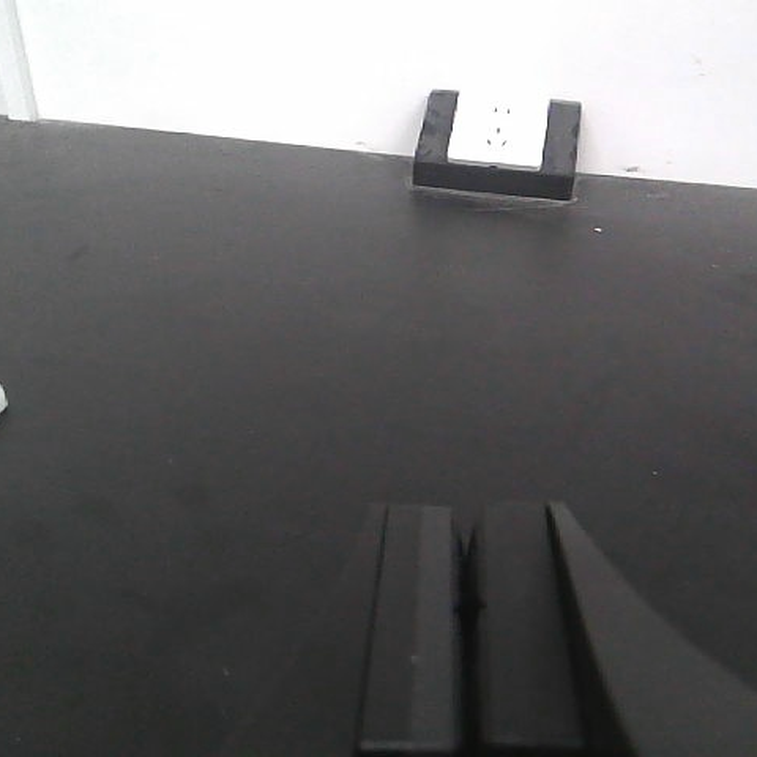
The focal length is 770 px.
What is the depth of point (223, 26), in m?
0.755
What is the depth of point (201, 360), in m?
0.439
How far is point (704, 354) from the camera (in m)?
0.476
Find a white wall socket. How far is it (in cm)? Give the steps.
Position in the image: (499, 130)
Opposite edges: (453, 124), (544, 134)
Size in the image = √((544 − 453)² + (134 − 124)²) = 92 px
True size ≈ 8.4 cm
Distance from the camera = focal length × true size / size in the image = 770 × 8.4 / 92 = 70.3 cm
